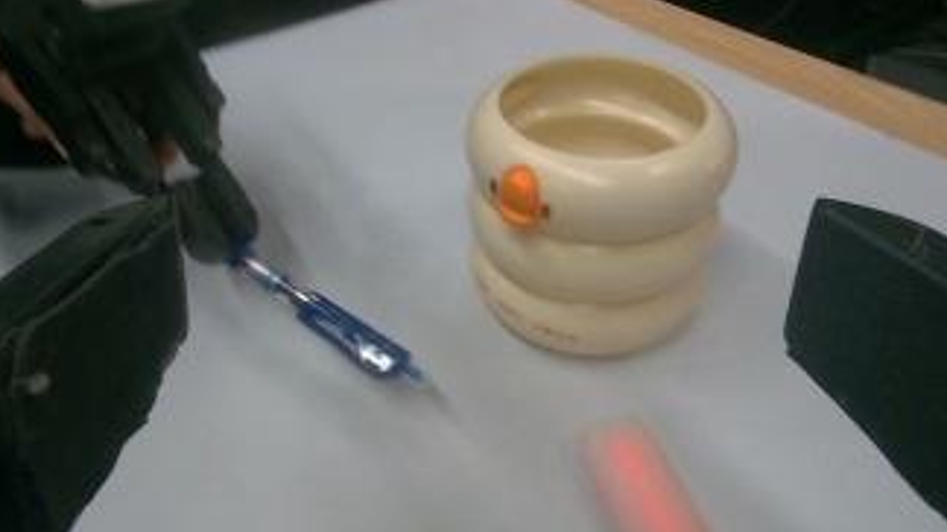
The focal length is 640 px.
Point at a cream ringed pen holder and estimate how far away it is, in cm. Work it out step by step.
Position in the image: (600, 141)
Endpoints: (600, 57), (600, 355)
Apparent size = 355 − 57 = 298 px
Real size ≈ 12.7 cm
Depth = focal length × real size / apparent size = 640 × 12.7 / 298 = 27.3 cm
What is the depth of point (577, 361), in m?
0.270
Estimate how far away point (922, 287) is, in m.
0.069
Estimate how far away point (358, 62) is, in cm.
50.8
